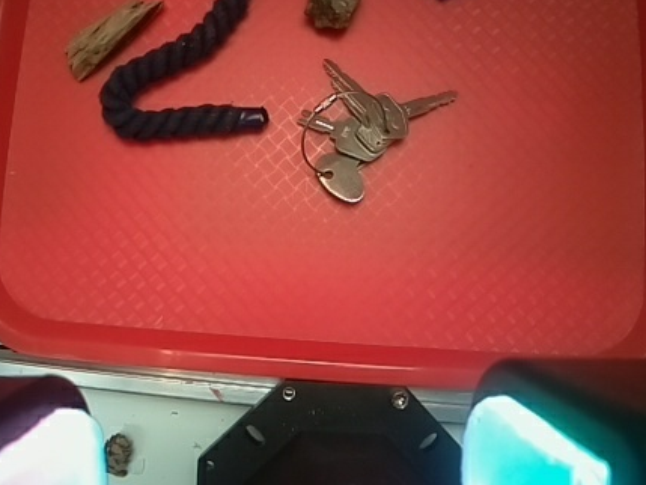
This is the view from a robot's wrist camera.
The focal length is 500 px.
### Please tell me the depth of the keys @ column 359, row 131 as seen from the camera. Use centimeters. Reply in plain English.
Maybe 27.8 centimetres.

### Tell me how far into the scene the spot at column 15, row 33 sits, measured from the camera. Use centimeters. Reply in plain English.
27.1 centimetres from the camera.

### What is the distance between the keys @ column 359, row 131 and the spot at column 276, row 127, measured point to point (centimeters)? Reply in plain English.
About 4.7 centimetres, straight-line.

### Checking: how far is the spot at column 461, row 219 from my camera right now (centimeters)? Reply in plain English.
Somewhere near 28.7 centimetres.

### If I'm looking through this camera, how far away is the spot at column 185, row 29 (centimeters)? Reply in plain English.
The spot at column 185, row 29 sits about 28.0 centimetres away.

